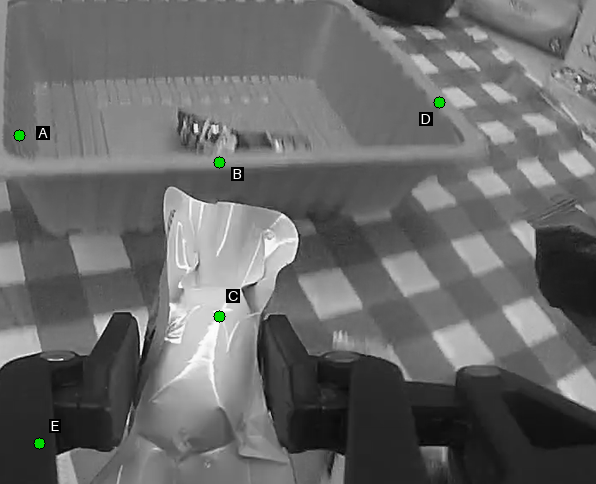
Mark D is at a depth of 383 millimeters.
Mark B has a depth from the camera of 289 millimeters.
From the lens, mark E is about 74 millimeters away.
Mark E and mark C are 78 millimeters apart.
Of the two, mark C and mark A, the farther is mark A.
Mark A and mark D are 248 millimeters apart.
